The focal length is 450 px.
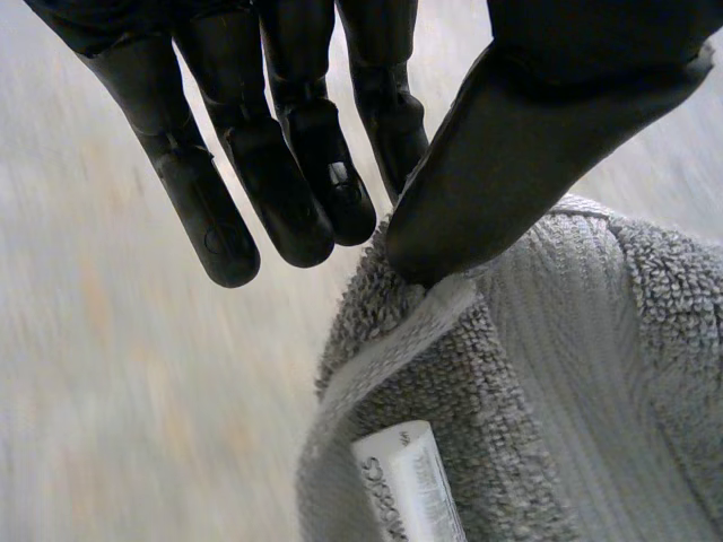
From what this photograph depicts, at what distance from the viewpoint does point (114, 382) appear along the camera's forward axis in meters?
0.411

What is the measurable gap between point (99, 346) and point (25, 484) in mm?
125

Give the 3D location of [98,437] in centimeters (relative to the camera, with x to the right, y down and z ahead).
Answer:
(-23.7, 14.7, 39.6)

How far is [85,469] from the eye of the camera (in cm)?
38.6

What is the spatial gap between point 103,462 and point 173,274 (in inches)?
7.11

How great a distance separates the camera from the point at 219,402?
1.410 feet

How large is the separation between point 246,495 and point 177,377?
0.129 meters

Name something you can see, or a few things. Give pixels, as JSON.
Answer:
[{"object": "towel", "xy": [543, 373]}, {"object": "white label", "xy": [406, 486]}]

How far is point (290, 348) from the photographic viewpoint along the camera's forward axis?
0.459 m

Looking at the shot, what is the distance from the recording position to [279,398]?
44.5 centimetres

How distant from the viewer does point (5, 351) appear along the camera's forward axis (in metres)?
0.396

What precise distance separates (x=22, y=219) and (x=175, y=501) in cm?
30.6

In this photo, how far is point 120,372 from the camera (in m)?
0.414

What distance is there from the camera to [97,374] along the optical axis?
0.409 m

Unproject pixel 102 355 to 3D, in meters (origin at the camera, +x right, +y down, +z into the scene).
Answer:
(-0.245, 0.076, 0.414)
